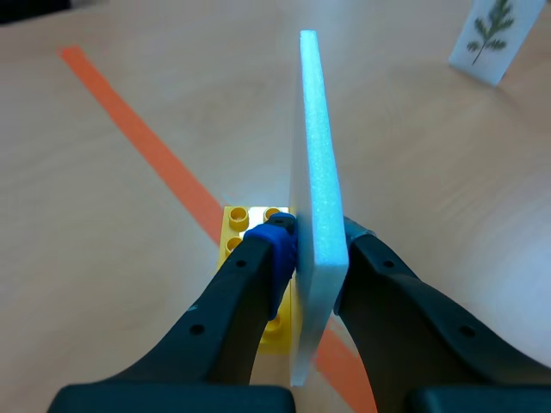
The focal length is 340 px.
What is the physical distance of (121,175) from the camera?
24.3cm

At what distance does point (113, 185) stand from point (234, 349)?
0.663 feet

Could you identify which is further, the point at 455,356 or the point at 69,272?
the point at 69,272

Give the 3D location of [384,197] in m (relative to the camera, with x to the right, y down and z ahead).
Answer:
(0.075, -0.011, 0.241)

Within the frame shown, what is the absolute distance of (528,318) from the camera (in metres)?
0.191

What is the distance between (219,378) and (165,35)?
0.393 m

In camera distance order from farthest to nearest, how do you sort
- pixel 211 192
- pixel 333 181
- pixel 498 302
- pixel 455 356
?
pixel 211 192 → pixel 498 302 → pixel 333 181 → pixel 455 356

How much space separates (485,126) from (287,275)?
0.273m

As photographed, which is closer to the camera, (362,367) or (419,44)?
(362,367)

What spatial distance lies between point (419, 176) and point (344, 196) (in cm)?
6.3

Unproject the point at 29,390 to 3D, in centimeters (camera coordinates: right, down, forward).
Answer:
(-11.9, 8.5, 16.1)

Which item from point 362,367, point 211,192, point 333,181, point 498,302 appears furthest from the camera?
point 211,192

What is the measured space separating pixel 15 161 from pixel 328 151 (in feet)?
0.859

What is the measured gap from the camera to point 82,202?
0.228 metres

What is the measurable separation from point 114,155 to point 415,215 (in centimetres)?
22.5

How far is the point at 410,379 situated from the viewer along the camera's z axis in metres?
0.075

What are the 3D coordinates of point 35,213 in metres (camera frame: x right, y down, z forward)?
(-0.160, 0.001, 0.221)

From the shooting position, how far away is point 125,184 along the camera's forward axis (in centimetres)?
23.8

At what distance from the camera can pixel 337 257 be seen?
7.5 centimetres

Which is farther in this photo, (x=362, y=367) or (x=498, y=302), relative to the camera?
(x=498, y=302)

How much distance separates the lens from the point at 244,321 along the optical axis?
0.080 meters

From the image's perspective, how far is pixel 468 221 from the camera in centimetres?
23.1

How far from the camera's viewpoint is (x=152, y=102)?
0.296m
